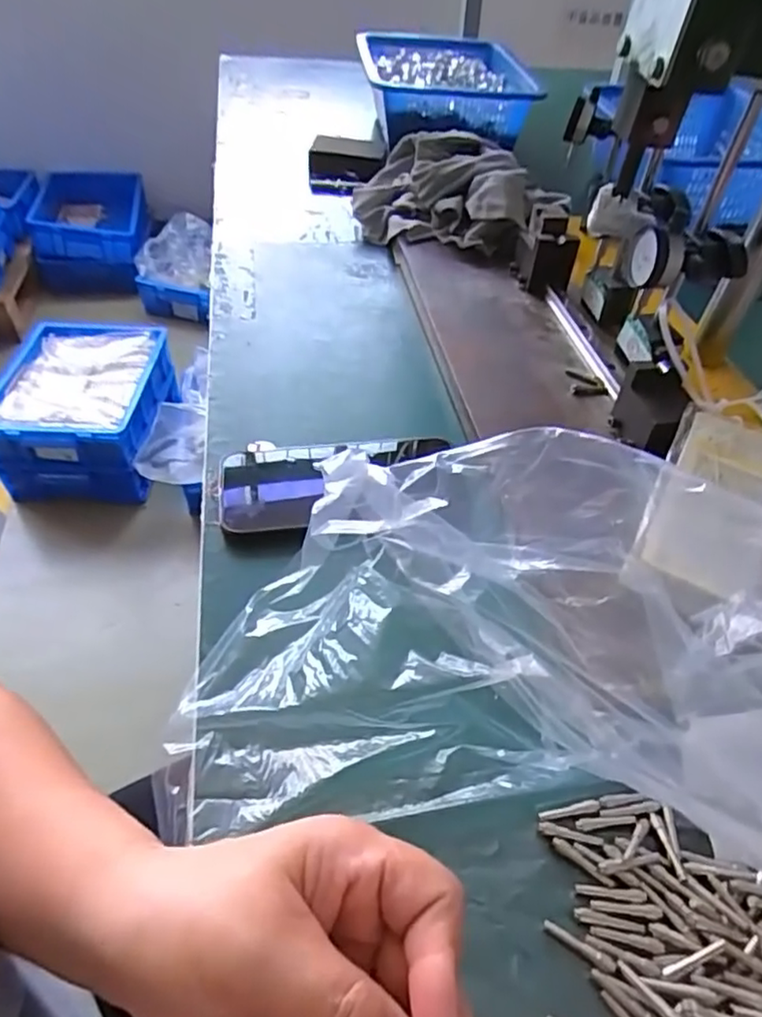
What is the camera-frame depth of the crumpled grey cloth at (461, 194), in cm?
67.5
